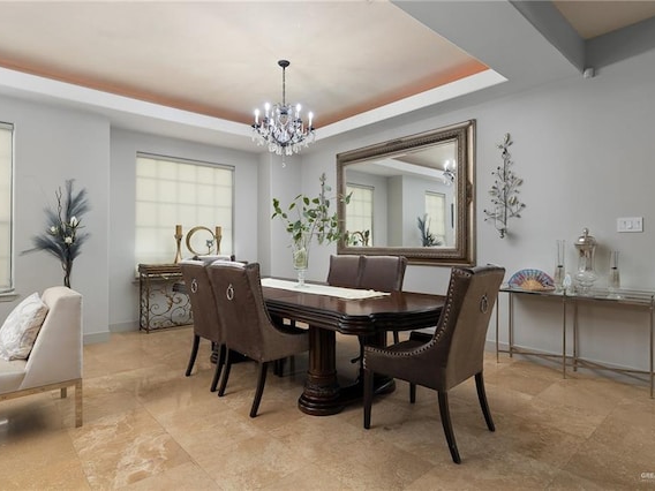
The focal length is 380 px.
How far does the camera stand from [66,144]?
165 inches

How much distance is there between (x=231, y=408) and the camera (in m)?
2.55

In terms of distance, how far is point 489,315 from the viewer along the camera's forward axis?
2155 mm

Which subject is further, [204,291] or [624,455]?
[204,291]

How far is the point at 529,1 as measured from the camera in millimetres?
2462

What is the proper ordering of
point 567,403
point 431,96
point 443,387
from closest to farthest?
point 443,387
point 567,403
point 431,96

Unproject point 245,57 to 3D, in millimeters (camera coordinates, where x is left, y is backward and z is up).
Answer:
(736, -3453, 1691)

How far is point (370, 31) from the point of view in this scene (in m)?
3.01

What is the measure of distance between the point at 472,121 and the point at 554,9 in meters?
1.31

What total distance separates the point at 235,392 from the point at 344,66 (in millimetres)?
3029

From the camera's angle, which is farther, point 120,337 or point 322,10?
point 120,337

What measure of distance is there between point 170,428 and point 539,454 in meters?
2.05

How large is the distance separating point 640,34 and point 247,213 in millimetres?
5054

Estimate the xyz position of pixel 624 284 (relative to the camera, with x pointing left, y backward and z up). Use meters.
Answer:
(-2.38, -3.00, -0.31)

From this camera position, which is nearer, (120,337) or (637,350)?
(637,350)

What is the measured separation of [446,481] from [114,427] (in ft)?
6.25

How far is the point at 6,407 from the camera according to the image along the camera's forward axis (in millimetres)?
2624

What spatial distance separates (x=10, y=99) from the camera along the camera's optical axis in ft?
12.8

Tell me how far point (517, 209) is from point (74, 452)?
12.6 feet

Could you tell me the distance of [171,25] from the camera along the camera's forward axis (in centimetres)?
297

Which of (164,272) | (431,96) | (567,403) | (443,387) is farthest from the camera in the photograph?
(164,272)

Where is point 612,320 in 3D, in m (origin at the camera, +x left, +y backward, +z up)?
(-2.33, -3.06, -0.62)

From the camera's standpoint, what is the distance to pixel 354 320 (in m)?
2.05
